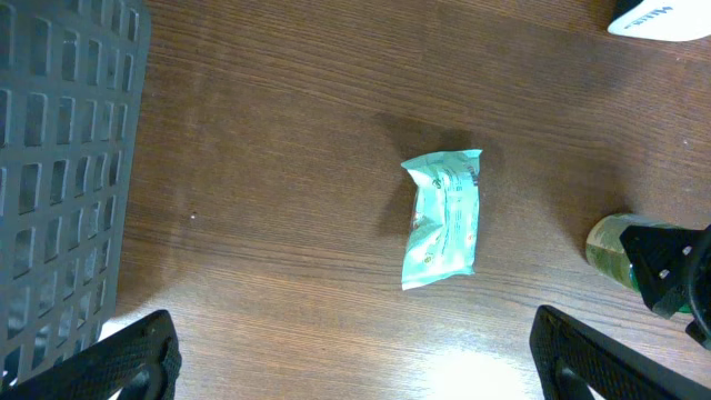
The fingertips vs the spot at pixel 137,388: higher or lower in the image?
higher

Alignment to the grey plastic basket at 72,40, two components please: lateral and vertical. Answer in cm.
left by 17.0 centimeters and up by 6.4 centimeters

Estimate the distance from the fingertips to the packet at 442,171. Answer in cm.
22.2 centimeters

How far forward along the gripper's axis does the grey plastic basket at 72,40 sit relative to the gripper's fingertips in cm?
16.4 centimeters

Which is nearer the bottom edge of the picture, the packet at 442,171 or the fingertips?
the fingertips

